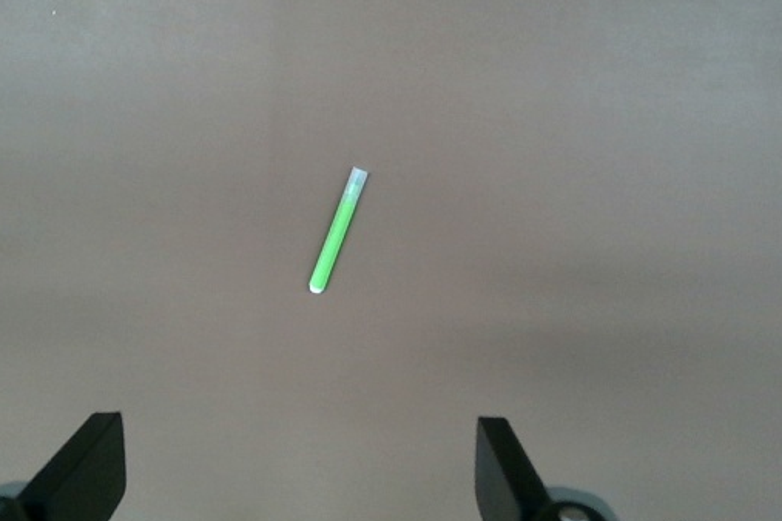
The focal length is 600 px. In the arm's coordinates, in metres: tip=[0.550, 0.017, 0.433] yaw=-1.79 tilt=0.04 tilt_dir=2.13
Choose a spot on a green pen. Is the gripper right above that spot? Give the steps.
Green pen: at (358, 178)
Spot straight below the gripper: (343, 209)
Offset right in the image ≈ 0.015 m
Offset up in the image ≈ 0.031 m
Image right, in the arm's axes = (cos(yaw), sin(yaw)) = (cos(-1.79), sin(-1.79)) = (-0.217, -0.976)
Image up, in the arm's axes = (-sin(yaw), cos(yaw)) = (0.976, -0.217)
Move = offset right × image right + offset up × image up = 0.015 × (-0.217, -0.976) + 0.031 × (0.976, -0.217) = (0.027, -0.021) m
Goal = tip + move = (0.550, 0.017) + (0.027, -0.021) = (0.577, -0.004) m
Distance to move = √(0.027² + (-0.021)²) = 0.034 m
Lined up (within 0.02 m)? 0.034 ≥ 0.02, so no
